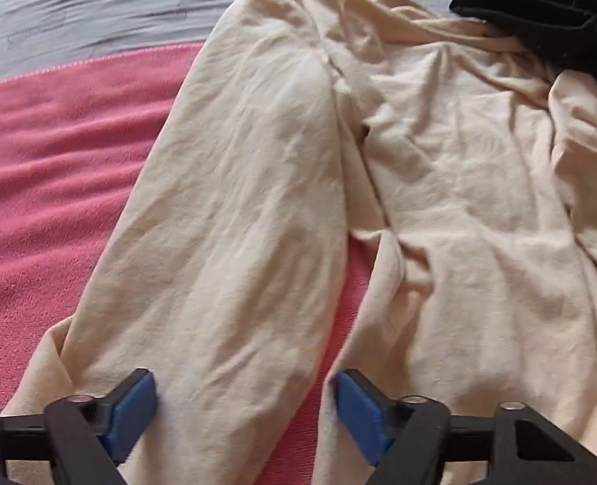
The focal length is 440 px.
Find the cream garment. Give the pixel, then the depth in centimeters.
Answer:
[448, 170], 20.8 centimeters

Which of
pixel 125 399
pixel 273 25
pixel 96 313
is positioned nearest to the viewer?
pixel 125 399

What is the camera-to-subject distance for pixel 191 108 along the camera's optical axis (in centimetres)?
20.0

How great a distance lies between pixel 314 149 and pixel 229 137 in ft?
0.123

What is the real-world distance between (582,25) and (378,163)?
0.246 meters

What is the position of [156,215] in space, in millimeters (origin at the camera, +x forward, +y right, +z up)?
(171, -55, 11)

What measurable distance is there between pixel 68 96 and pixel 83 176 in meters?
0.078

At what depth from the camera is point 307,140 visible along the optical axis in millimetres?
185

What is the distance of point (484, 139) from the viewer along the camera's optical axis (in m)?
0.224

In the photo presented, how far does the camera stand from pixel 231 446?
12.9 centimetres

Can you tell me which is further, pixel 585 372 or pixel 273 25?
pixel 273 25

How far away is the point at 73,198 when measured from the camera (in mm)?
217

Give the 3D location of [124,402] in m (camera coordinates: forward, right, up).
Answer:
(0.101, -0.043, -0.040)

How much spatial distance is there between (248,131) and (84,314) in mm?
102

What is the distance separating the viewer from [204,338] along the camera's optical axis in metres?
0.145

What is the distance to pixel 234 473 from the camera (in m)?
0.127

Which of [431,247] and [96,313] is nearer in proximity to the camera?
[96,313]

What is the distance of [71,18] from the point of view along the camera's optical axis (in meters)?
0.314
